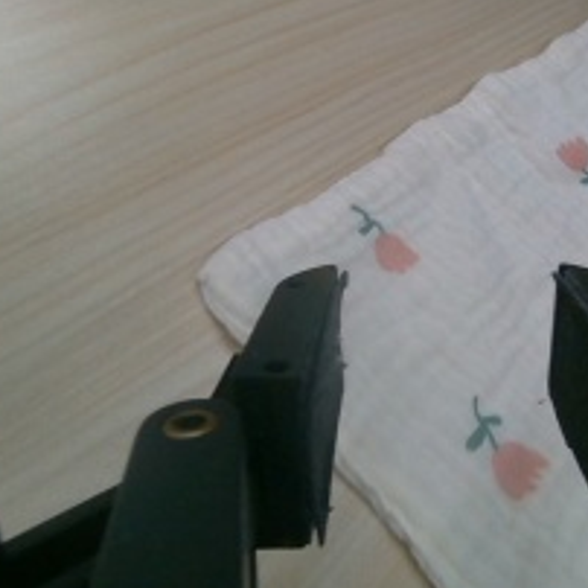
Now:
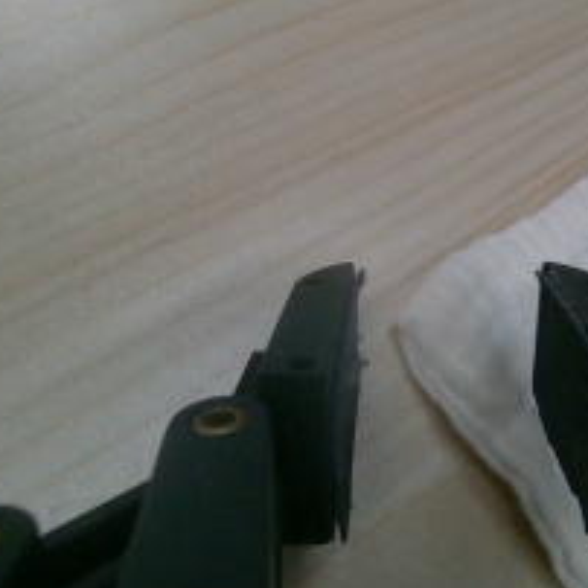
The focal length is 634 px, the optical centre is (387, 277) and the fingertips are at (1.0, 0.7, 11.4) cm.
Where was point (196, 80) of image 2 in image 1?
[64, 136]
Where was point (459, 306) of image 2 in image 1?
[238, 263]
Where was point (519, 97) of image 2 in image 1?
[302, 126]
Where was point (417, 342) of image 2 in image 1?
[211, 288]
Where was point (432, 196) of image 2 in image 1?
[230, 197]
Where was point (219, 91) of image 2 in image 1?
[81, 142]
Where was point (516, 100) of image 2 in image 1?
[300, 128]
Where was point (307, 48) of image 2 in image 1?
[146, 107]
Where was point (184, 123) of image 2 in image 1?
[55, 165]
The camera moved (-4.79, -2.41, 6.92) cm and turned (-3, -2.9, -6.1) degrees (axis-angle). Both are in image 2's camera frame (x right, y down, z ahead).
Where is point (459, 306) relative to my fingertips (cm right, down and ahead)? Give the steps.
In image 1: (238, 263)
Lens distortion: small
With the camera's turn undone = (238, 263) rotated by (3, 2.9, 6.1) degrees = (275, 216)
Parallax in x = 275 − 459 = -184 px
Pixels from centre = 275 − 387 = -112 px
Depth = (focal length × move right − pixels from centre × move ahead) ÷ parallax = (634 × (-4.79) − (-112) × 6.92) ÷ (-184) = (-3036.86 − (-775.04)) ÷ (-184) = -2261.82 ÷ (-184) = 12.3 cm
Right of the camera = (x − centre x) × depth ÷ focal length = (459 − 387) × 12.3 ÷ 634 = 1.4 cm
Down from the camera = (y − centre y) × depth ÷ focal length = (306 − 277) × 12.3 ÷ 634 = 0.6 cm
Offset = (right, down, depth) − fingertips = (1.4, 0.6, 12.3) − (1.0, 0.7, 11.4) = (0.4, -0.1, 0.9) cm
Would the fingertips close on that exact spot? maybe
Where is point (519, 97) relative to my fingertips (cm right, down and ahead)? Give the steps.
In image 1: (302, 126)
Lens distortion: small
With the camera's turn undone = (302, 126) rotated by (3, 2.9, 6.1) degrees = (352, 85)
Parallax in x = 352 − 519 = -167 px
Pixels from centre = 352 − 387 = -35 px
Depth = (focal length × move right − pixels from centre × move ahead) ÷ parallax = (634 × (-4.79) − (-35) × 6.92) ÷ (-167) = (-3036.86 − (-242.2)) ÷ (-167) = -2794.66 ÷ (-167) = 16.7 cm
Right of the camera = (x − centre x) × depth ÷ focal length = (519 − 387) × 16.7 ÷ 634 = 3.5 cm
Down from the camera = (y − centre y) × depth ÷ focal length = (97 − 277) × 16.7 ÷ 634 = -4.7 cm
Offset = (right, down, depth) − fingertips = (3.5, -4.7, 16.7) − (1.0, 0.7, 11.4) = (2.5, -5.4, 5.3) cm
Would the fingertips close on that exact spot? no
